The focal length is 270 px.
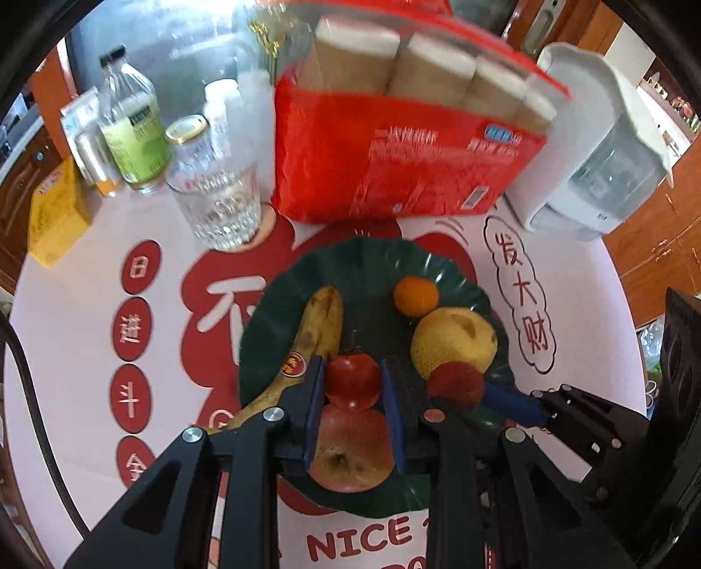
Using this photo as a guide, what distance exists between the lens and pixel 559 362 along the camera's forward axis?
0.262 m

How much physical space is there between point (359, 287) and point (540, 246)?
1.016 feet

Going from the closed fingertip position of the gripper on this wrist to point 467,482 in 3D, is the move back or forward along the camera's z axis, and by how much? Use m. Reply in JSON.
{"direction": "back", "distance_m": 0.081}

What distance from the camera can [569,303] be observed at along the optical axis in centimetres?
30.3

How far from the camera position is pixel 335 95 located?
13.2cm

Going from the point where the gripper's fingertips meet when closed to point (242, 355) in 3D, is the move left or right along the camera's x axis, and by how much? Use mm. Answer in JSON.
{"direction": "left", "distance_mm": 78}

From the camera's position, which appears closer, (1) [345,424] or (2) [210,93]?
(1) [345,424]

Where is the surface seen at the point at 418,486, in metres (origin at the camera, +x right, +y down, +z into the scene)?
(0.056, 0.154, 0.173)

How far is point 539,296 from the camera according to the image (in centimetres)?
29.3

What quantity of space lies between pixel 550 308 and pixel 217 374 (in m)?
0.394

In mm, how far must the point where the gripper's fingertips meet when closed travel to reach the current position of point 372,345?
95

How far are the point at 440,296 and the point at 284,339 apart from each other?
147 millimetres

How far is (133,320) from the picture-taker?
0.645 ft

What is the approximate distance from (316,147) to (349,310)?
0.134 meters

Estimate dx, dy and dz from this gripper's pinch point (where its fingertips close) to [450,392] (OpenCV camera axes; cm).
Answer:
(5.5, 1.7, 0.1)

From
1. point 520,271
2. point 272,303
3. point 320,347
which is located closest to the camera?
point 320,347

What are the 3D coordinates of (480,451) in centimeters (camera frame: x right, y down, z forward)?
(3.9, 4.6, 6.3)

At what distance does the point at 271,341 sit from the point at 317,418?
0.122 metres

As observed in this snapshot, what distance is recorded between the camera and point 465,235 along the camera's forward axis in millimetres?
304

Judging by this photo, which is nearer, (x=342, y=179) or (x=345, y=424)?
(x=345, y=424)

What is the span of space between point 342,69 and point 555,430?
24.7cm

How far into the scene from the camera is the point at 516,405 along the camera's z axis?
0.404 ft

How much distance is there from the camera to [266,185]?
26.3cm

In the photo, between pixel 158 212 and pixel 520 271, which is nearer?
pixel 158 212

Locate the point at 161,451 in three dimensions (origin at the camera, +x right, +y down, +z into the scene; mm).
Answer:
(-160, 132, 160)

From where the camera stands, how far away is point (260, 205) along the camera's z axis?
269 mm

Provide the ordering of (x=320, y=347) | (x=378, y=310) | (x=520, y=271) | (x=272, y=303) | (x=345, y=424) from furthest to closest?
(x=520, y=271)
(x=378, y=310)
(x=272, y=303)
(x=320, y=347)
(x=345, y=424)
